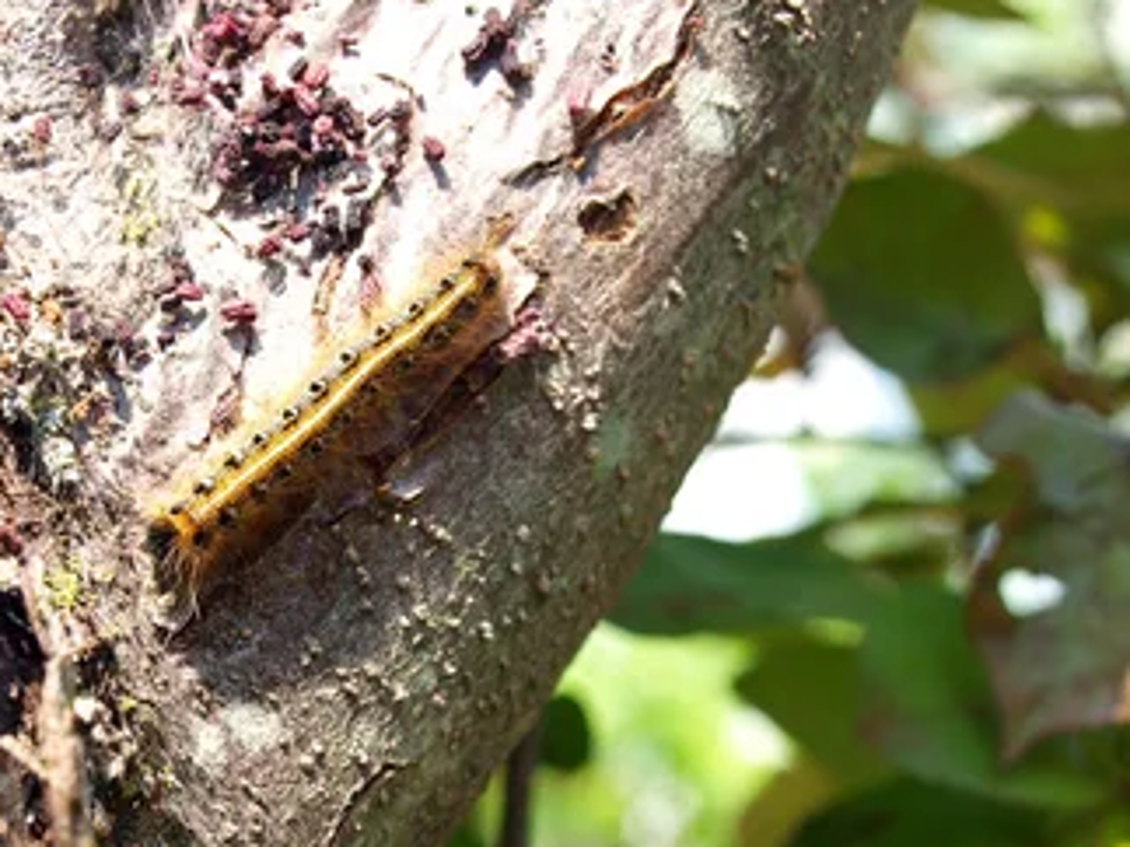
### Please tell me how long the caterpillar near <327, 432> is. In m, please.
Approximately 0.052 m

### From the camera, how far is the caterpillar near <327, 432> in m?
Approximately 0.357 m

